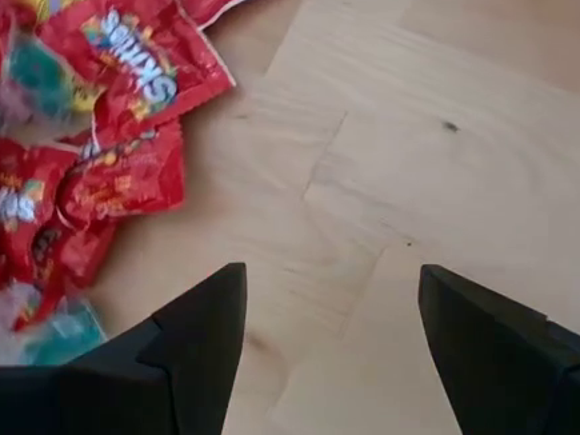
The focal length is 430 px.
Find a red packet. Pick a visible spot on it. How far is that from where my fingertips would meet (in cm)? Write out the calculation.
Where the fingertips would meet: pixel (335, 276), depth ≈ 10.9 cm
Red packet: pixel (124, 36), depth ≈ 21.0 cm
Forward = object depth - fingertip depth = 21.0 - 10.9 = 10.1 cm
Right of the fingertips ≈ -9.3 cm
Down from the fingertips ≈ -10.0 cm
Total distance = sqrt(forward^2 + right^2 + down^2) = sqrt(10.1^2 + (-9.3)^2 + (-10.0)^2) = 17.0 cm
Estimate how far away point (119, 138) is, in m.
0.207
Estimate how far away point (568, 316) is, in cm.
17.0
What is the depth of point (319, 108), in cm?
20.6
